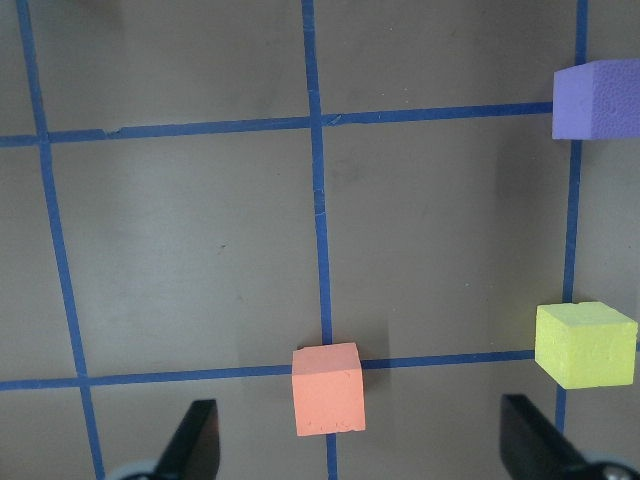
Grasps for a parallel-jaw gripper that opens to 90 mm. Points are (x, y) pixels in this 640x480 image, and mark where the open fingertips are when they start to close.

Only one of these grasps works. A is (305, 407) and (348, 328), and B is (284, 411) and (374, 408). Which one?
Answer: B

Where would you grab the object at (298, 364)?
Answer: [[284, 389], [371, 382]]

